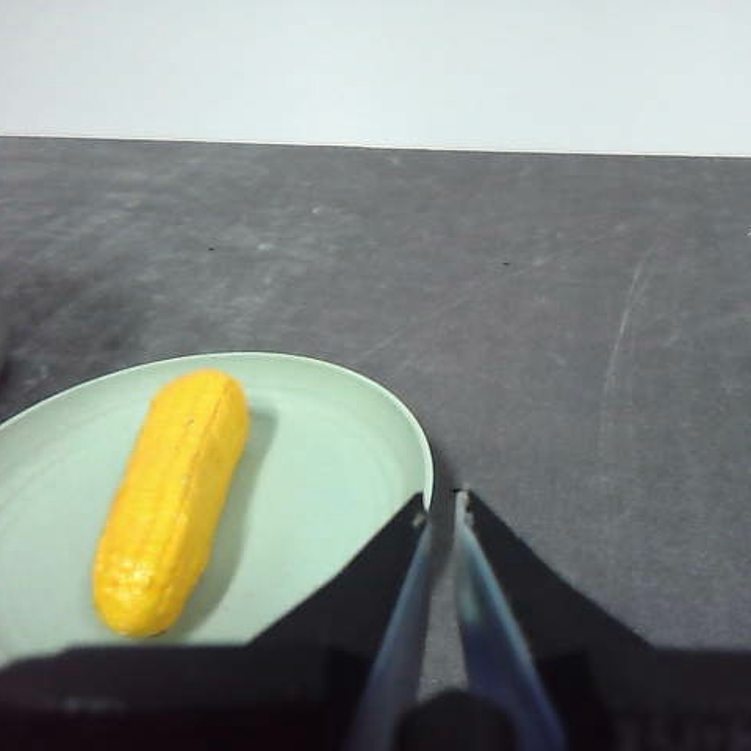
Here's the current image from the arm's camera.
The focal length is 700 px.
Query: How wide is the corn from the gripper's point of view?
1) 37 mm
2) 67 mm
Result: 1)
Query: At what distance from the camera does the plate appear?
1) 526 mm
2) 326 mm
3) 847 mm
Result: 2)
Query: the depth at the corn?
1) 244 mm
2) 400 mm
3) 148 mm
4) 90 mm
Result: 1)
